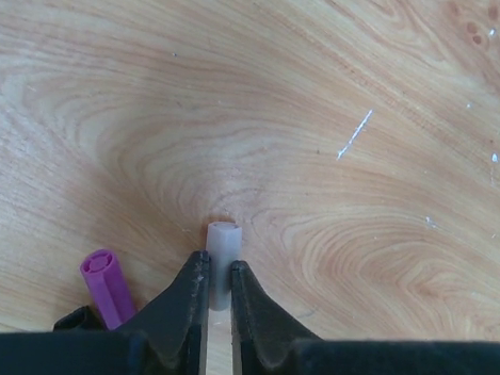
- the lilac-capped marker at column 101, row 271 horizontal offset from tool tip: Left 4 centimetres
